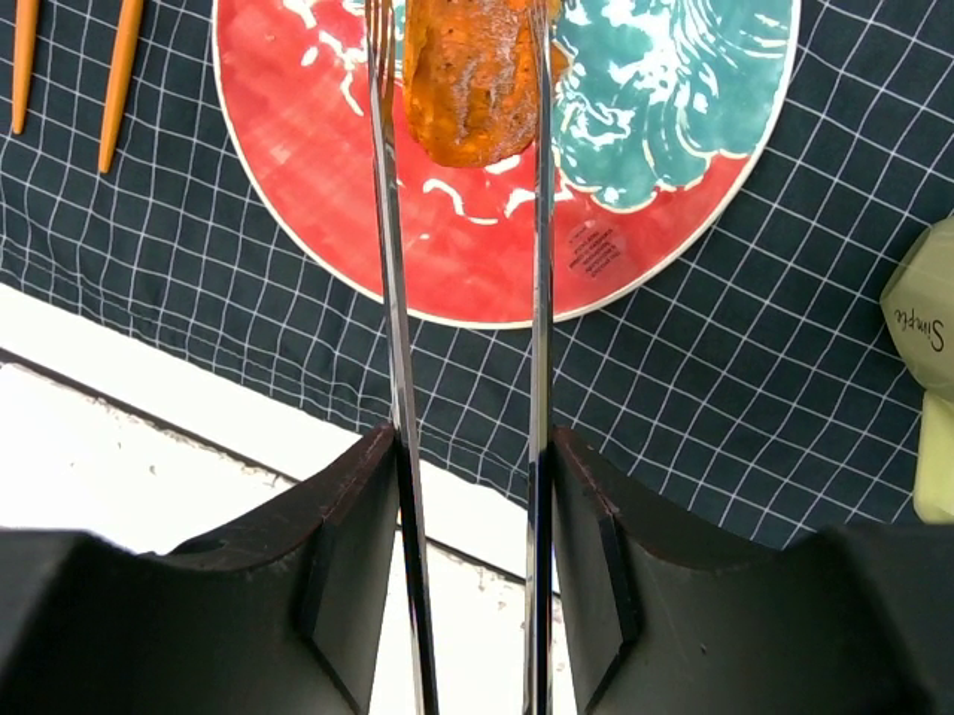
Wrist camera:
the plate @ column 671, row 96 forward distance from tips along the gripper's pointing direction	0.133 m.
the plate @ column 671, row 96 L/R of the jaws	Right.
